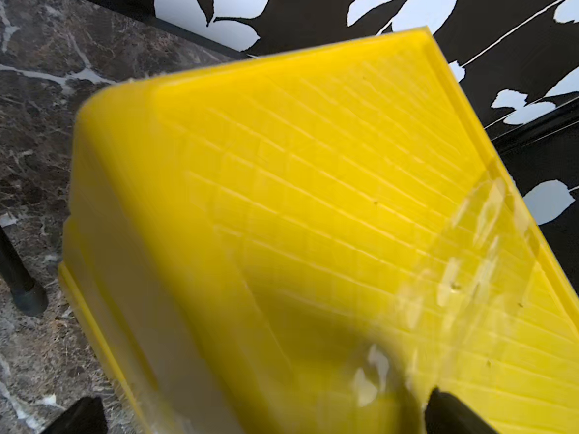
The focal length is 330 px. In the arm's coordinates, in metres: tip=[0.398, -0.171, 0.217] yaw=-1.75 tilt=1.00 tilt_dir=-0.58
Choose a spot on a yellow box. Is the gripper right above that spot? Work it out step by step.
Yellow box: pixel (309, 265)
Going straight down, the gripper lands at: (260, 407)
Error right in the image ~ 0.002 m
Error up in the image ~ 0.035 m
Image right, in the arm's axes = (cos(yaw), sin(yaw)) = (cos(-1.75), sin(-1.75)) = (-0.178, -0.984)
Image up, in the arm's axes = (-sin(yaw), cos(yaw)) = (0.984, -0.178)
Move = error right * image right + error up * image up = 0.002 * (-0.178, -0.984) + 0.035 * (0.984, -0.178) = (0.034, -0.008) m
Target = tip + move = (0.398, -0.171) + (0.034, -0.008) = (0.432, -0.179) m
Distance to move = sqrt(0.034**2 + (-0.008)**2) = 0.035 m
Lined up (within 0.02 m)? 0.035 >= 0.02, so no
